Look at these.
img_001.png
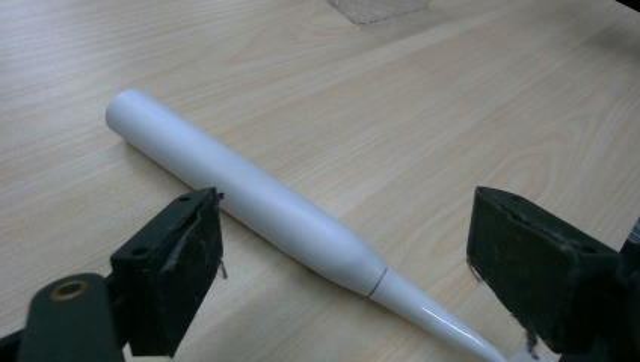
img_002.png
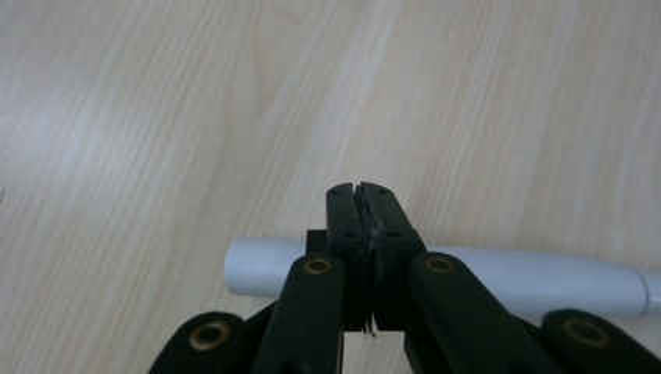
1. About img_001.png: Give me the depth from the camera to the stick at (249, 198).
Around 14.1 cm.
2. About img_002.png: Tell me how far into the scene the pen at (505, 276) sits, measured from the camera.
Its depth is about 10.8 cm.
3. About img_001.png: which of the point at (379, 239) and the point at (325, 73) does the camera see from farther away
It's the point at (325, 73).
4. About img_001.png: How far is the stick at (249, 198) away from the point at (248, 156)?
I get 4.4 cm.
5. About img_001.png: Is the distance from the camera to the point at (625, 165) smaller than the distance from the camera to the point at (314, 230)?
no
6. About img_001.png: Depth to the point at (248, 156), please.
I'd say 17.8 cm.
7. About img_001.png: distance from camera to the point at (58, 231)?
Maybe 13.7 cm.
